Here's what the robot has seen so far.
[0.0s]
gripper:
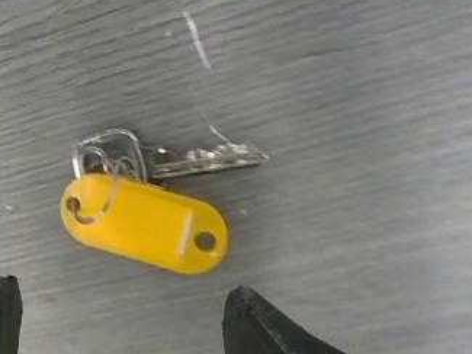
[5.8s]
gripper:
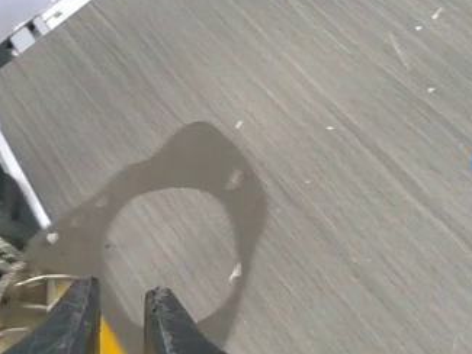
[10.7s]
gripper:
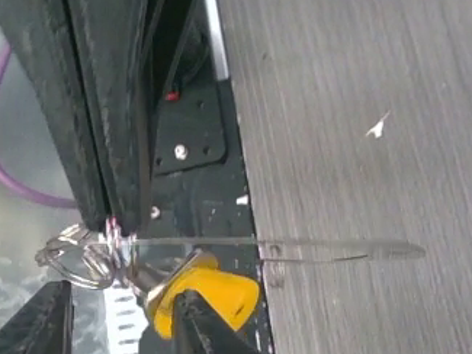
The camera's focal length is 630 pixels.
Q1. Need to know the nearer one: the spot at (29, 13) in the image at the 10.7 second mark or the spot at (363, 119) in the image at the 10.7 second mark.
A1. The spot at (29, 13) in the image at the 10.7 second mark

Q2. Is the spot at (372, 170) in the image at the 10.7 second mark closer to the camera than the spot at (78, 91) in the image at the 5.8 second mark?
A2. Yep

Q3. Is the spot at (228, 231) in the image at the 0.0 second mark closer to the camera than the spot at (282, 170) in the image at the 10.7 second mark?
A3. Yep

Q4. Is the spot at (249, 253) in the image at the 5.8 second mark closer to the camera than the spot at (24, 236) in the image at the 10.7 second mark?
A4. Yep

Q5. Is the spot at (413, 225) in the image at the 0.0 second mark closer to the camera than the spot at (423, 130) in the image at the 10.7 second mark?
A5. Yep

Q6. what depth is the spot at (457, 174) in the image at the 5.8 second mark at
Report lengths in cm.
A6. 44.5 cm

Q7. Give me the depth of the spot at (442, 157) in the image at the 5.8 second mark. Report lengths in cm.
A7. 45.3 cm

